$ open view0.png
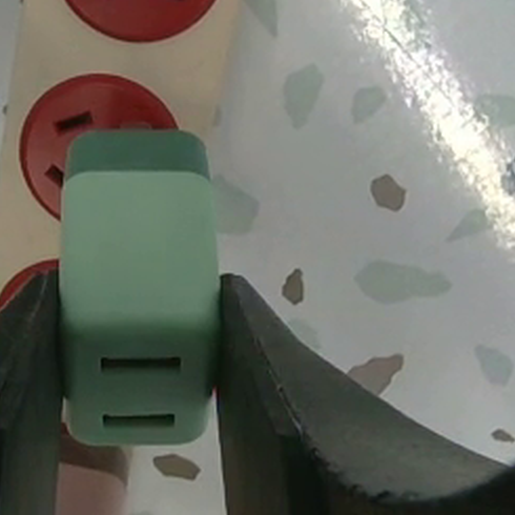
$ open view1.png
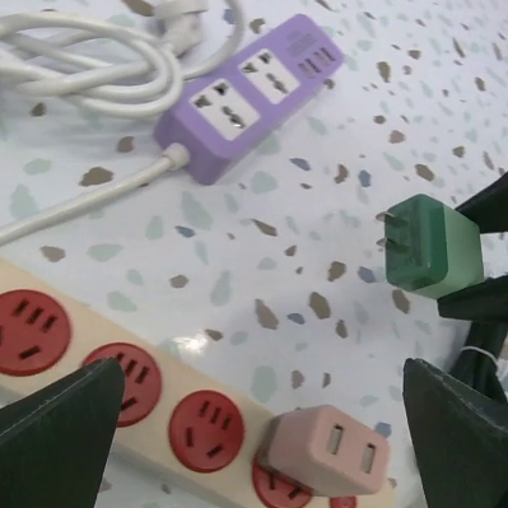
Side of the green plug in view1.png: right.
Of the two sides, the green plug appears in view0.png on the left.
